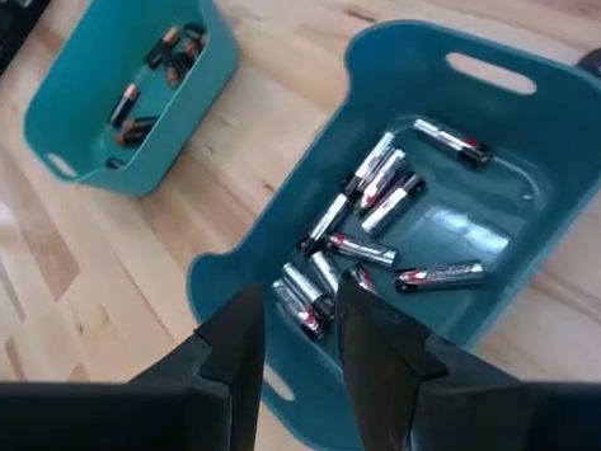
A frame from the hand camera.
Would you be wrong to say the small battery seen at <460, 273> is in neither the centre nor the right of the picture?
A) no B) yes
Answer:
B)
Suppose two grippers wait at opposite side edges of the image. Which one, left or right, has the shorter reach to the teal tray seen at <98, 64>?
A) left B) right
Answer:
A)
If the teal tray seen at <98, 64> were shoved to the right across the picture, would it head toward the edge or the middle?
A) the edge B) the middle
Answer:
B)
